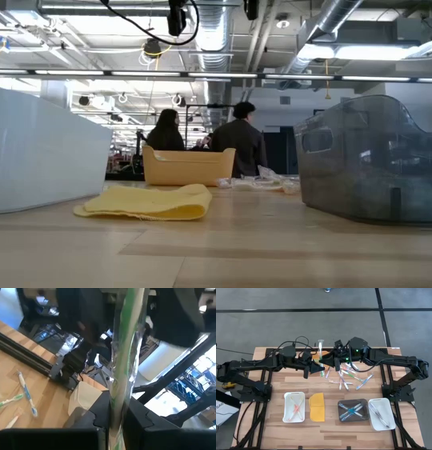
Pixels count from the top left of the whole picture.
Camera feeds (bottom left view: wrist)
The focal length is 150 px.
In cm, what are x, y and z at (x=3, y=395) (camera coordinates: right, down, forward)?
(-30.9, 7.9, 41.4)

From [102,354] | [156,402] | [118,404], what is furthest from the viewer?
[156,402]

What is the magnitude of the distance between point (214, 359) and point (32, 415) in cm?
574.2

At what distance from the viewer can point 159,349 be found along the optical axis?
4603 mm

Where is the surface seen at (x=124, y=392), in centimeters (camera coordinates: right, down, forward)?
(0.9, 1.3, 8.0)

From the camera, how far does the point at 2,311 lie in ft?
7.358

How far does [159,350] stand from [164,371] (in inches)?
28.71

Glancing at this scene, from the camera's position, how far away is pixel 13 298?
2.805m

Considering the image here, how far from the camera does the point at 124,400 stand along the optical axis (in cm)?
8.2

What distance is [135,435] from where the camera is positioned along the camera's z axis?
0.214 ft

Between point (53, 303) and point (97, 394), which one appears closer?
point (53, 303)

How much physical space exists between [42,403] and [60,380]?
13.8 centimetres

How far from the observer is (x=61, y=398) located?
22.33 inches

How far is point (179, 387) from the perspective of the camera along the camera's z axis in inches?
193.84

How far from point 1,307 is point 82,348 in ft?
8.331

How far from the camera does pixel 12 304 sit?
2609 mm

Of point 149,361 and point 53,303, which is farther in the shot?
point 149,361
